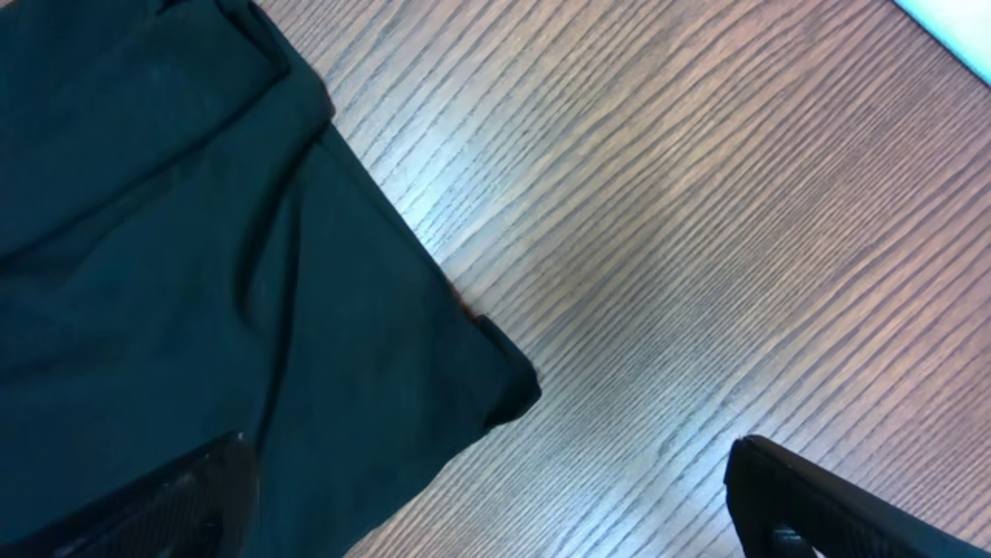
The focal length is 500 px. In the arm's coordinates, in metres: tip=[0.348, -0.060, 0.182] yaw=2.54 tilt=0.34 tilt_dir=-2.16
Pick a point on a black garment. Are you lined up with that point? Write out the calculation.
Black garment: at (228, 303)
Where the gripper would land: (493, 307)
Gap right in the image ≈ -0.154 m
Gap up in the image ≈ 0.001 m
Image right, in the arm's axes = (cos(yaw), sin(yaw)) = (cos(2.54), sin(2.54)) = (-0.824, 0.566)
Image up, in the arm's axes = (-sin(yaw), cos(yaw)) = (-0.566, -0.824)
Move = gap right × image right + gap up × image up = -0.154 × (-0.824, 0.566) + 0.001 × (-0.566, -0.824) = (0.126, -0.088) m
Goal = tip + move = (0.348, -0.060) + (0.126, -0.088) = (0.474, -0.148) m
Length of the move = √(0.126² + (-0.088)²) = 0.154 m
Lined up (within 0.02 m)? 0.154 ≥ 0.02, so no
